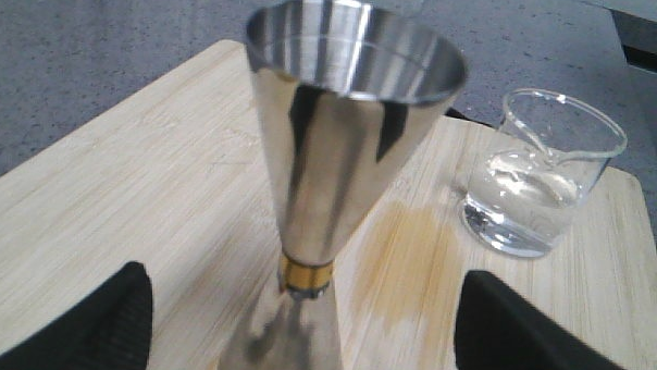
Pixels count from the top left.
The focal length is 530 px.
In this image, the steel jigger sits on the gripper's right.
Looking through the wrist camera, the vertical separation between the gripper's forward line and the steel jigger is 4.3 centimetres up.
Measured along the approach axis, the fingertips are short of the steel jigger by 2.6 centimetres.
